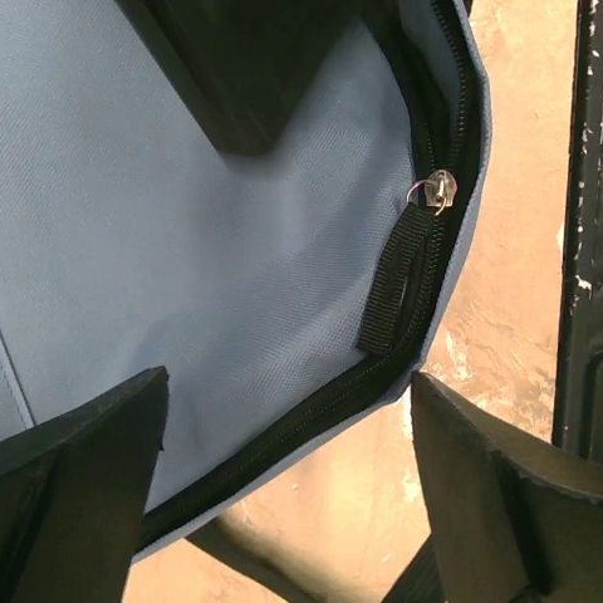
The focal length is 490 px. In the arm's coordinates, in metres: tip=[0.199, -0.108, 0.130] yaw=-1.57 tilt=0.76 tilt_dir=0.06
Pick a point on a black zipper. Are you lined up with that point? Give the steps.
Black zipper: at (366, 382)
Where the gripper would land if lowered vertically: (291, 376)
Error right in the picture ≈ 0.024 m
Error up in the picture ≈ 0.000 m
Picture right, in the arm's axes = (cos(yaw), sin(yaw)) = (cos(-1.57), sin(-1.57)) = (0.001, -1.000)
Picture up, in the arm's axes = (-sin(yaw), cos(yaw)) = (1.000, 0.001)
Move = error right × picture right + error up × picture up = 0.024 × (0.001, -1.000) + 0.000 × (1.000, 0.001) = (0.000, -0.024) m
Target = tip + move = (0.199, -0.108) + (0.000, -0.024) = (0.199, -0.132) m
Distance to move = √(0.000² + (-0.024)²) = 0.024 m
Lined up (within 0.02 m)? 0.024 ≥ 0.02, so no
